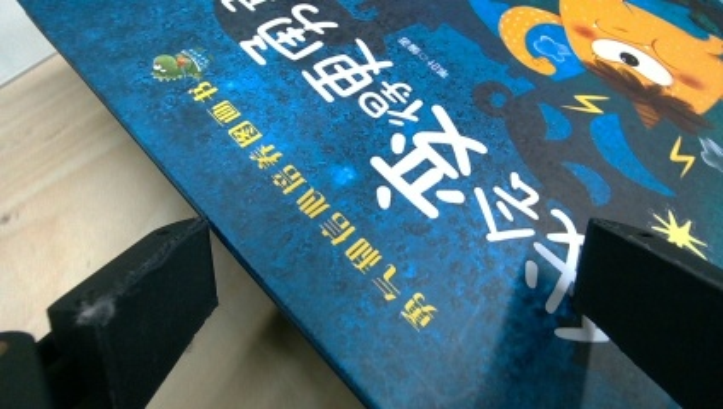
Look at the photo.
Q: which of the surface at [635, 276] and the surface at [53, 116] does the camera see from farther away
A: surface at [53, 116]
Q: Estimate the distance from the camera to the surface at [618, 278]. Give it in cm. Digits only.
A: 7.6
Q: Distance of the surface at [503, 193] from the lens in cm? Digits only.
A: 10.2
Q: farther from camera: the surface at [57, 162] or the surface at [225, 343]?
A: surface at [57, 162]
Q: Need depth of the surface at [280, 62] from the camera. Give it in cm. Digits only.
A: 11.3
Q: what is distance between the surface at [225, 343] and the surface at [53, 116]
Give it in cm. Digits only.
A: 10.8
